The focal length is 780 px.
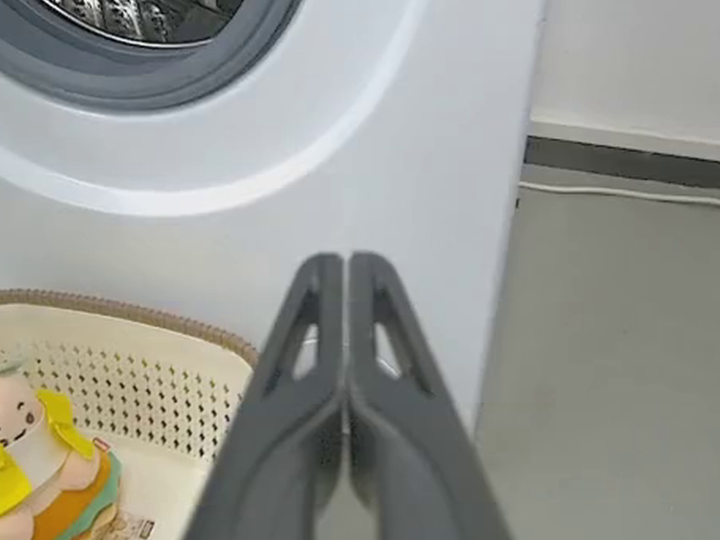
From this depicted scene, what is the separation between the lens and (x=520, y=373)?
80.1 cm

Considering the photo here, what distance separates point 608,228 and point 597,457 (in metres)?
0.363

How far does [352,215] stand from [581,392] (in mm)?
369

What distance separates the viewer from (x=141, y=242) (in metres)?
0.603

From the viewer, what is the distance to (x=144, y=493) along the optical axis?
0.668 metres

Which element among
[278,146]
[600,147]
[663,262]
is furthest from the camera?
[600,147]

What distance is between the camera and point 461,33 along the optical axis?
43.3 cm

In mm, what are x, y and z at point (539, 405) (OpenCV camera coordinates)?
(173, 130, 771)

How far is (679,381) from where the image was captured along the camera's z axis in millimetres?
793

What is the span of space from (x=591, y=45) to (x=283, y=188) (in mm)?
596

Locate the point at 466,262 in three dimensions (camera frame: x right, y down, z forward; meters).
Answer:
(0.072, -0.006, 0.534)

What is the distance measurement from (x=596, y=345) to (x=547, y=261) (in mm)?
141

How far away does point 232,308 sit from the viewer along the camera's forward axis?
621 millimetres

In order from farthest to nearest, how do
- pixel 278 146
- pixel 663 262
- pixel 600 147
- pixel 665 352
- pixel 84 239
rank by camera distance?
pixel 600 147 → pixel 663 262 → pixel 665 352 → pixel 84 239 → pixel 278 146

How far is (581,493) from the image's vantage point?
692 mm

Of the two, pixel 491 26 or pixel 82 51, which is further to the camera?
pixel 82 51

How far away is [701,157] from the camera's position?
1.012 metres

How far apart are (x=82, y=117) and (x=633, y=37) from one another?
26.89 inches

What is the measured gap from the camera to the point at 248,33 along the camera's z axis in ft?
1.599

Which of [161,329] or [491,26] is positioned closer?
[491,26]

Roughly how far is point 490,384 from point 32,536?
0.439 m

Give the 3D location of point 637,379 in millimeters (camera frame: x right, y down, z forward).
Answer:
(276, 109, 796)

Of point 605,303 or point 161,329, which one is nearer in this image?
point 161,329
